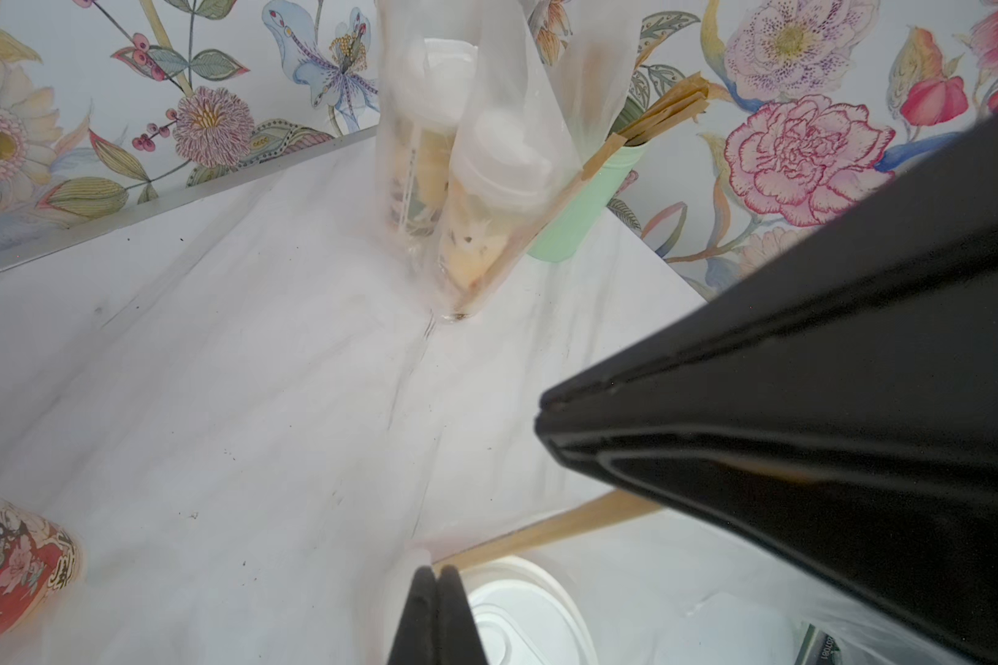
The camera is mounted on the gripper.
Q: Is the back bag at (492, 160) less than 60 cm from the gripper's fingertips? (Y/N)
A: Y
